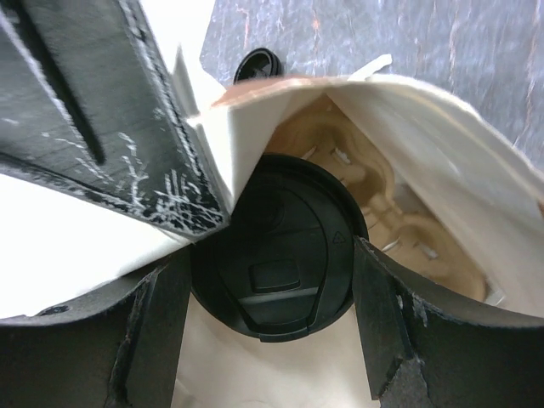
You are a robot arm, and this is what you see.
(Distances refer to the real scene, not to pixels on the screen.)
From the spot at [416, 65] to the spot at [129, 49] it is 15 inches.
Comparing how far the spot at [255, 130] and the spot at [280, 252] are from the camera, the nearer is the spot at [255, 130].
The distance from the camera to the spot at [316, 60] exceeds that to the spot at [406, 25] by 4 inches.
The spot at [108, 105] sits 3 inches from the camera.
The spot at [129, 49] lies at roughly 3 inches from the camera.
